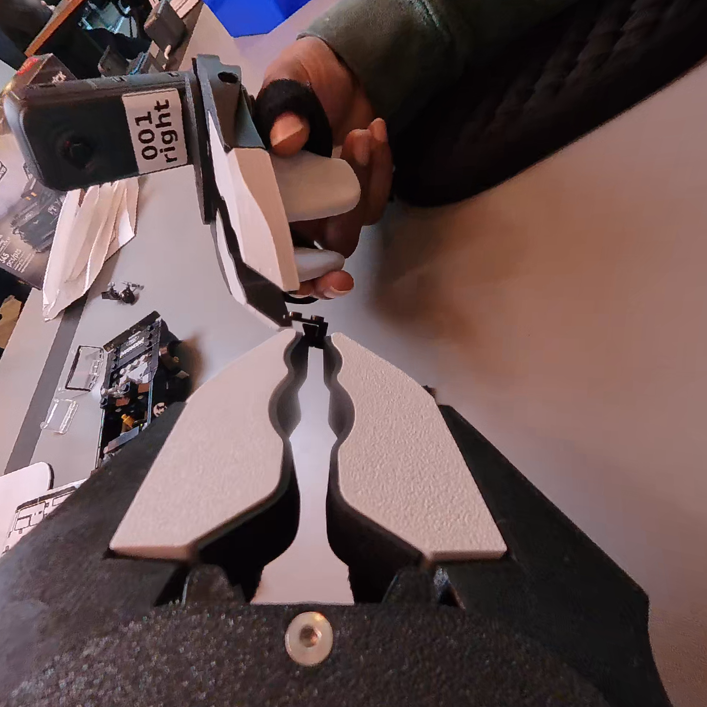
### By how much does the camera's distance to the spot at <286, 285> exceed its distance to the spot at <437, 587>, in centimeters?
7.4 cm

### How much is the distance from the spot at <182, 450> to the spot at <437, 587>, in centimeters?
5.3 cm

### Figure out whether the spot at <556, 360> or the spot at <182, 450> is nearer the camera.
the spot at <182, 450>

### Relative to the camera, is the spot at <653, 440> farther off than the spot at <520, 153>? Reply YES or NO.
NO

### How much distance separates the camera from the spot at <298, 571>, in centimeters?
18.8 cm

### The spot at <520, 153> to the spot at <286, 285>, how far, in centimeters?
17.2 cm

